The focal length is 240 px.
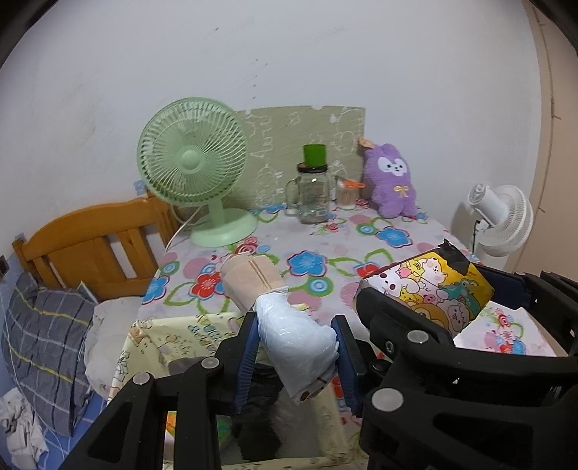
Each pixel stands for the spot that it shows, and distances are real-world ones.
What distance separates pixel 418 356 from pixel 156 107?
701 millimetres

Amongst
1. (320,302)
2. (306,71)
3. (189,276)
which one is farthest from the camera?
(306,71)

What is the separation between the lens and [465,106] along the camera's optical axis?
22.14 inches

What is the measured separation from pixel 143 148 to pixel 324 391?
45.3cm

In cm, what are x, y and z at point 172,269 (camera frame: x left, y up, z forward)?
(24.6, -6.8, 44.7)

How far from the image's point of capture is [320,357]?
0.288 ft

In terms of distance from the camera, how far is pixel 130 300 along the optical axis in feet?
1.57

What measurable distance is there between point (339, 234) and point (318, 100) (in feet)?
1.20

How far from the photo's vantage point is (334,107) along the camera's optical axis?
0.57 metres

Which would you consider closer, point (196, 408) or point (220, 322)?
point (196, 408)

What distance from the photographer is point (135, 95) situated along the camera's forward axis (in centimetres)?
45.5

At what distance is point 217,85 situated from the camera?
1.627 feet

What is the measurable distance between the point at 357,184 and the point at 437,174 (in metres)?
0.38

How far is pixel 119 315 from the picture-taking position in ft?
1.45

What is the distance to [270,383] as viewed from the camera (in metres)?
0.18

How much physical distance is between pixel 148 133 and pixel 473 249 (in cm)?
101.8

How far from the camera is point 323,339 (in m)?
0.09

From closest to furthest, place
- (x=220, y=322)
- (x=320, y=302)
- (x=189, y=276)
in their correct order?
(x=220, y=322), (x=320, y=302), (x=189, y=276)

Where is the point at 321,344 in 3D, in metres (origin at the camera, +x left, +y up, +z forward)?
(-0.014, -0.046, 0.090)

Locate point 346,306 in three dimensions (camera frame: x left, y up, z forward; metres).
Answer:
(-0.087, -0.106, 0.335)

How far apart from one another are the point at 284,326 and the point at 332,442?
9.9 centimetres

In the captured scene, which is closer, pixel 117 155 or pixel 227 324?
pixel 227 324

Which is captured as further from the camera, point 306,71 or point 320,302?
point 306,71
